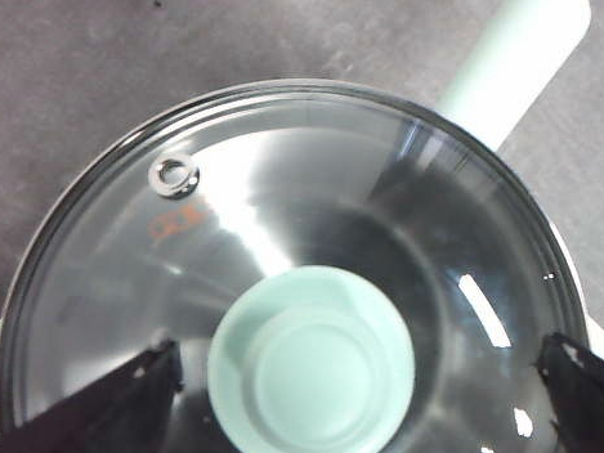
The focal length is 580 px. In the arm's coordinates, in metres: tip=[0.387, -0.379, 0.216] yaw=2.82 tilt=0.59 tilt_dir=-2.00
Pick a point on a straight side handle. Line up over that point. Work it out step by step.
Straight side handle: at (514, 59)
Going straight down, the gripper lands at: (367, 354)
Gap right in the image ~ 0.056 m
Gap up in the image ~ 0.099 m
Image right, in the arm's axes = (cos(yaw), sin(yaw)) = (cos(2.82), sin(2.82)) = (-0.949, 0.316)
Image up, in the arm's axes = (-sin(yaw), cos(yaw)) = (-0.316, -0.949)
Move = gap right * image right + gap up * image up = 0.056 * (-0.949, 0.316) + 0.099 * (-0.316, -0.949) = (-0.084, -0.076) m
New position = tip + move = (0.387, -0.379) + (-0.084, -0.076) = (0.303, -0.455) m
Length of the move = sqrt((-0.084)**2 + (-0.076)**2) = 0.113 m
Already lined up (within 0.02 m)? 0.113 >= 0.02, so no
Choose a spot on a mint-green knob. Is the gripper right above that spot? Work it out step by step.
Mint-green knob: at (312, 372)
Going straight down, the gripper lands at: (367, 354)
Gap right in the image ~ -0.012 m
Gap up in the image ~ -0.003 m
Image right, in the arm's axes = (cos(yaw), sin(yaw)) = (cos(2.82), sin(2.82)) = (-0.949, 0.316)
Image up, in the arm's axes = (-sin(yaw), cos(yaw)) = (-0.316, -0.949)
Move = gap right * image right + gap up * image up = -0.012 * (-0.949, 0.316) + (-0.003) * (-0.316, -0.949) = (0.012, -0.001) m
New position = tip + move = (0.387, -0.379) + (0.012, -0.001) = (0.399, -0.380) m
Length of the move = sqrt(0.012**2 + (-0.001)**2) = 0.012 m
Lined up (within 0.02 m)? 0.012 < 0.02, so yes
